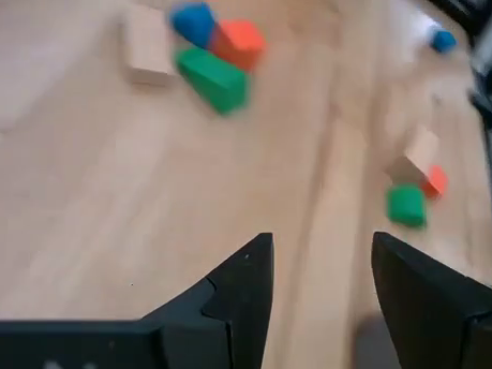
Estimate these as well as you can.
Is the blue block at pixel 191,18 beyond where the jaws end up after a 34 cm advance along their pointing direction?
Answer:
No
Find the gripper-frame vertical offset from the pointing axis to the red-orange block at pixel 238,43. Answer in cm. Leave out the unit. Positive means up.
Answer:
7.0
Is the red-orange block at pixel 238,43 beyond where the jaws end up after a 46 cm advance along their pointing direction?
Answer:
No
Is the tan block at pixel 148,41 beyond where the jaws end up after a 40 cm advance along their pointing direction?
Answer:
No
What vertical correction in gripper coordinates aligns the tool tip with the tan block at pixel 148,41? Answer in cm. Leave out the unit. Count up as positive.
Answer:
7.0
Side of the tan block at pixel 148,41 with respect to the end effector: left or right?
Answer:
left
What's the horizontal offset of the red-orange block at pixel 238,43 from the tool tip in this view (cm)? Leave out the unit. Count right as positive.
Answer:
-4.9
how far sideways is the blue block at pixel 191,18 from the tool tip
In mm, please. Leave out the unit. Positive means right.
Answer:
-86
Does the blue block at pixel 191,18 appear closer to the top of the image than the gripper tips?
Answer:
Yes
